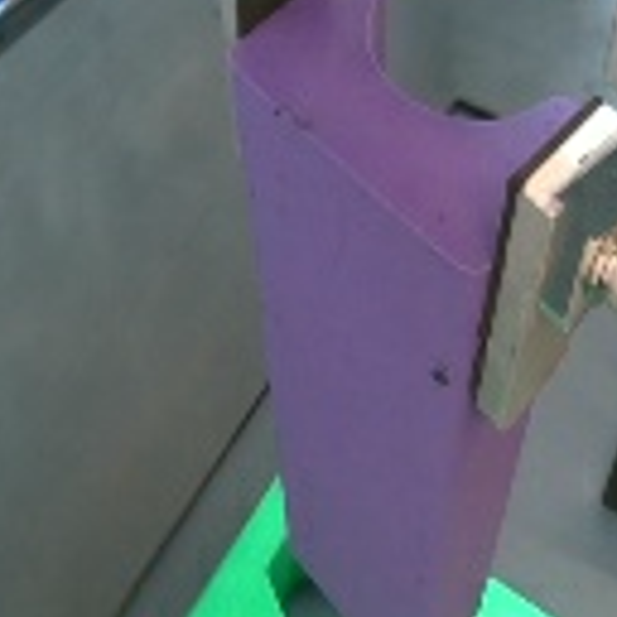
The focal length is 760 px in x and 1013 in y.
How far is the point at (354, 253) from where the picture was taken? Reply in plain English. About 5.6 inches from the camera.
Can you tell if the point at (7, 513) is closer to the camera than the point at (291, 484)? No
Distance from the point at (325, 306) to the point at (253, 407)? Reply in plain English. Approximately 12.8 inches.
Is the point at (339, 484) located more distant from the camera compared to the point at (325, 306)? Yes
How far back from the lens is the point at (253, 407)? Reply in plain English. I'd say 18.9 inches.
